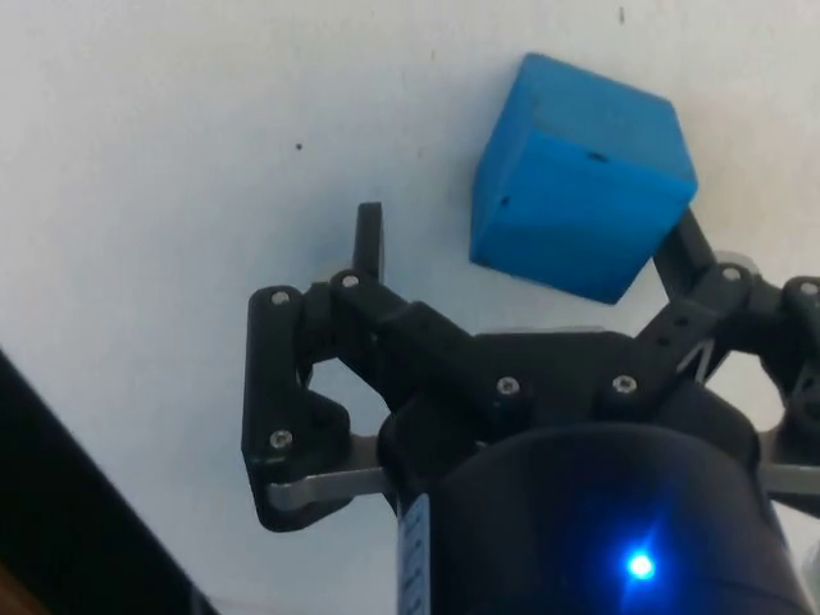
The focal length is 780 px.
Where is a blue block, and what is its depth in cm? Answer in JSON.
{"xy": [584, 173], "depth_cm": 19.7}
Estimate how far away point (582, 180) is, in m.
0.198
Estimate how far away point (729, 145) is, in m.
0.259
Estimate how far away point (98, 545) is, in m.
0.537
